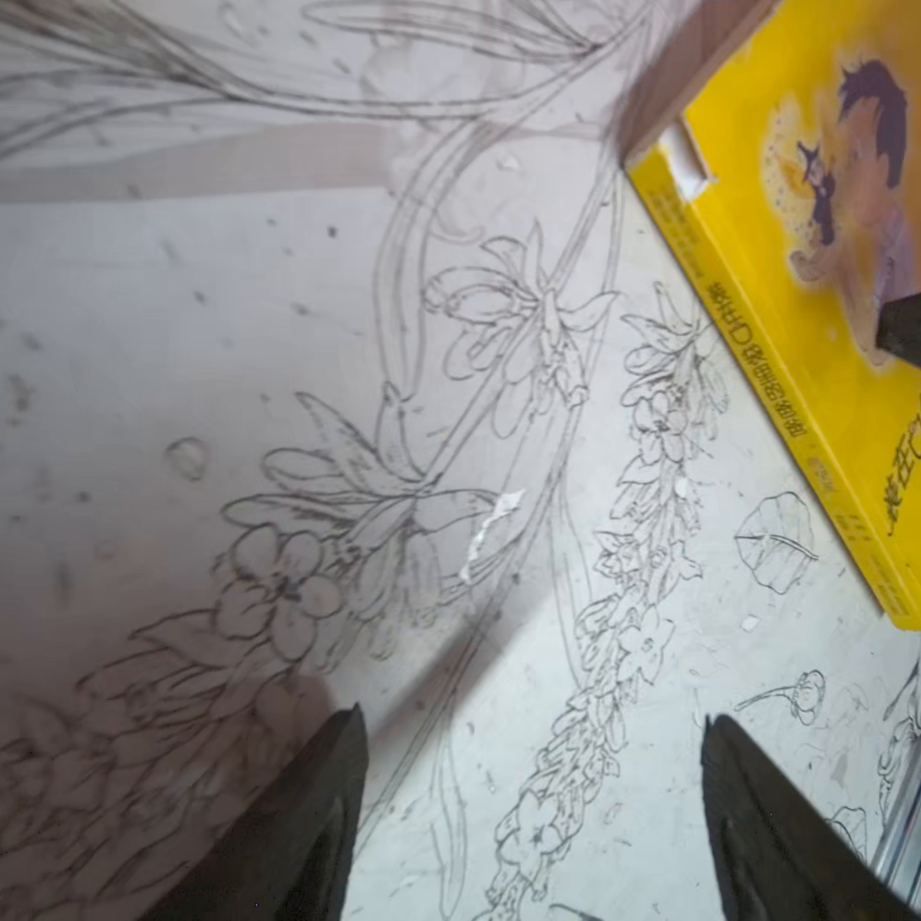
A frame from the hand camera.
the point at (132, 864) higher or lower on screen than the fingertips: lower
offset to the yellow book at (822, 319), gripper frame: right by 9.3 cm, then up by 4.9 cm, then forward by 9.9 cm
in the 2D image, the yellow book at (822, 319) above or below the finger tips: above
